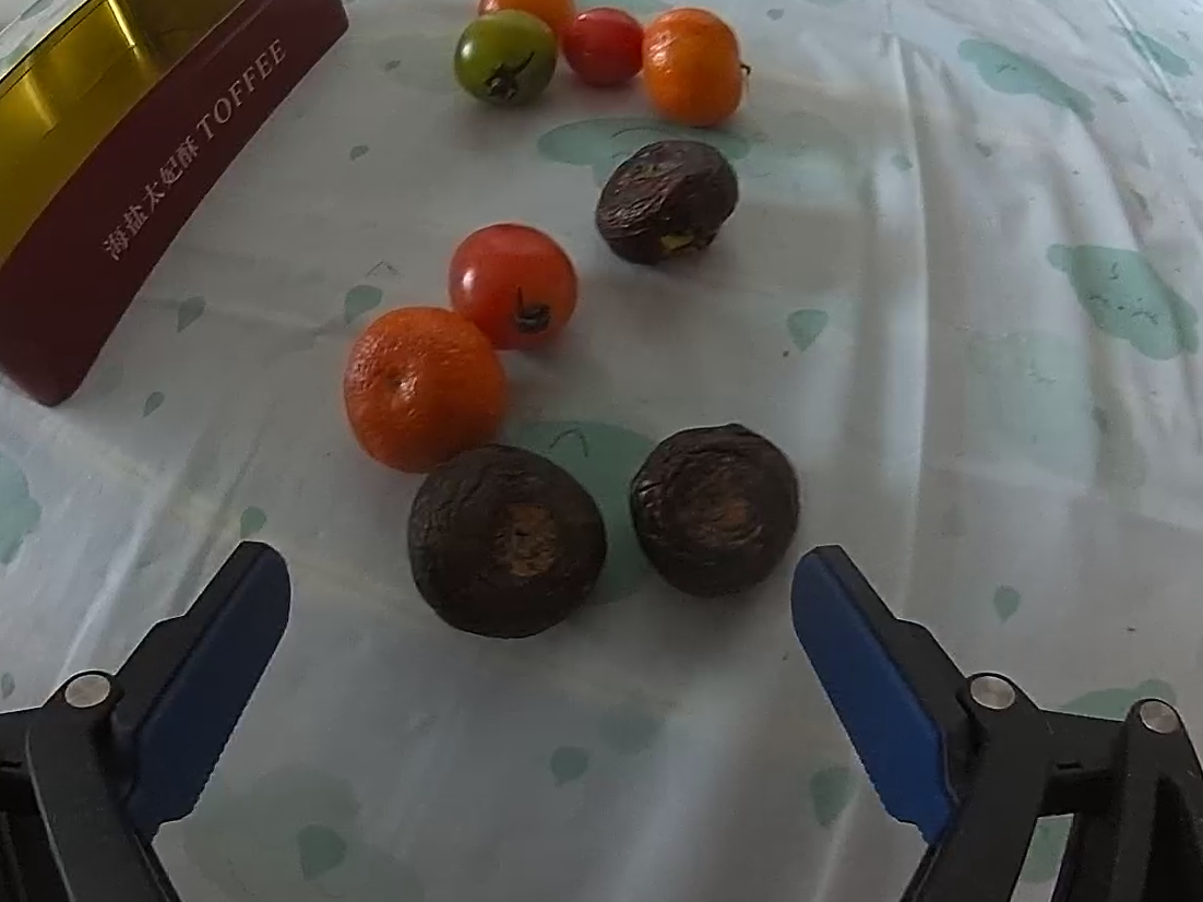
**Question:** the dark fruit located at (509, 546) or the green tomato located at (502, 62) nearer to camera
Options: the green tomato | the dark fruit
**Answer:** the dark fruit

**Question:** I need the width of the dark fruit located at (509, 546).
Options: 3.9 cm | 2.0 cm
**Answer:** 3.9 cm

**Question:** Estimate how far the green tomato located at (502, 62) lies from the red tomato located at (514, 285) in the physical scene.
Options: 10.0 cm | 17.5 cm
**Answer:** 10.0 cm

